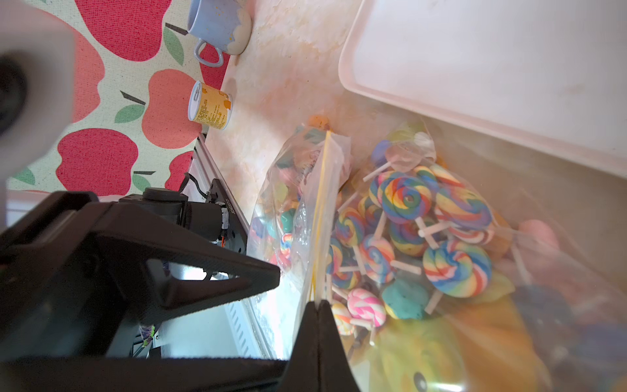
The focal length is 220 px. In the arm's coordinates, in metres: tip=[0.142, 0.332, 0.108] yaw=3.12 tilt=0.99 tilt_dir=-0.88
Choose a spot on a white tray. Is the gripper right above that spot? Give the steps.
White tray: pixel (514, 70)
Going straight down, the gripper lands at: (315, 315)
Gap right in the image: about 0.077 m
Gap up in the image: about 0.125 m
Image right, in the arm's axes = (cos(yaw), sin(yaw)) = (cos(3.12), sin(3.12)) = (-1.000, 0.022)
Image up, in the arm's axes = (-sin(yaw), cos(yaw)) = (-0.022, -1.000)
Move = gap right * image right + gap up * image up = 0.077 * (-1.000, 0.022) + 0.125 * (-0.022, -1.000) = (-0.080, -0.123) m
Target = tip + move = (0.142, 0.332) + (-0.080, -0.123) = (0.062, 0.209) m
Distance to move = sqrt((-0.080)^2 + (-0.123)^2) = 0.147 m
Lined up (within 0.02 m)? 0.147 >= 0.02, so no
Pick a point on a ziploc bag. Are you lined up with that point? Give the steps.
Ziploc bag: pixel (480, 312)
Going straight down, the gripper lands at: (315, 315)
Gap right in the image: about 0.049 m
Gap up in the image: about 0.000 m
Image right, in the arm's axes = (cos(yaw), sin(yaw)) = (cos(3.12), sin(3.12)) = (-1.000, 0.022)
Image up, in the arm's axes = (-sin(yaw), cos(yaw)) = (-0.022, -1.000)
Move = gap right * image right + gap up * image up = 0.049 * (-1.000, 0.022) + 0.000 * (-0.022, -1.000) = (-0.049, 0.001) m
Target = tip + move = (0.142, 0.332) + (-0.049, 0.001) = (0.093, 0.333) m
Distance to move = sqrt((-0.049)^2 + 0.001^2) = 0.049 m
Lined up (within 0.02 m)? 0.049 >= 0.02, so no
